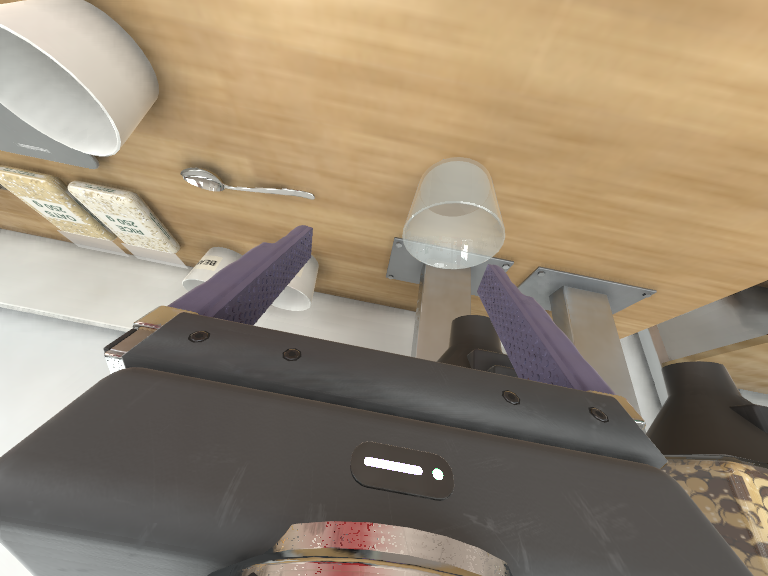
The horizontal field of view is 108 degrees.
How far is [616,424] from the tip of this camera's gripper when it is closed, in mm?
154

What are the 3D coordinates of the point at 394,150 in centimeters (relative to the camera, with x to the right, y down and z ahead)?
(1.2, -16.1, 32.5)

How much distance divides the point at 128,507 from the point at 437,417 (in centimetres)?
5.4

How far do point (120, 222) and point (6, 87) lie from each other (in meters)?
0.282

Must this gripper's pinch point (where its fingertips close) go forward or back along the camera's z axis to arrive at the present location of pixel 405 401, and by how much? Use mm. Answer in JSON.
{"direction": "back", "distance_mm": 141}

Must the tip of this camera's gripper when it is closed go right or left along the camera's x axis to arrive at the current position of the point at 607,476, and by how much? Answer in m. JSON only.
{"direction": "right", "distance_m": 0.036}

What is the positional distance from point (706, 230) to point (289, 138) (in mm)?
528

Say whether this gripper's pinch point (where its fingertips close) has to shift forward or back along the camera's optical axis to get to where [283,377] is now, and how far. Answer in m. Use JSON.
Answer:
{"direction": "back", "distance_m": 0.142}

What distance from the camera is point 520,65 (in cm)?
23.9

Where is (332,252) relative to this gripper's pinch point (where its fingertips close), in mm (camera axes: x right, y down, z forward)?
(-106, -46, 309)

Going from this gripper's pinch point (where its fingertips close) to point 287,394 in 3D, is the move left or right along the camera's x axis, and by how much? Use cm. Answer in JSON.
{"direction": "left", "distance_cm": 3.2}

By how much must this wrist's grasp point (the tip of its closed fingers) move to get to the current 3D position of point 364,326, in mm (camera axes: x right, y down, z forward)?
(-54, 108, 421)

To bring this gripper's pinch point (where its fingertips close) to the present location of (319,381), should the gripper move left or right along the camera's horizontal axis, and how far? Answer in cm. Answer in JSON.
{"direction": "left", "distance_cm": 2.6}

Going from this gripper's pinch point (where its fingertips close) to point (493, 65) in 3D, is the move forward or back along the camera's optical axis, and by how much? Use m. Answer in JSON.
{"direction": "forward", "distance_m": 0.035}

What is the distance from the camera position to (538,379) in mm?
119

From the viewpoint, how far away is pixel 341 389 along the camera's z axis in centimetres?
6.5

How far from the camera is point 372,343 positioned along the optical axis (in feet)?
2.003

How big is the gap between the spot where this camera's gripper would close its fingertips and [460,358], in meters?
0.106

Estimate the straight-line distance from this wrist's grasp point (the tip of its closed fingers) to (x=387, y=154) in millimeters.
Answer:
185

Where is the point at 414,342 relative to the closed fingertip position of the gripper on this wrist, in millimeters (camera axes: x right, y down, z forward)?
(35, 102, 207)
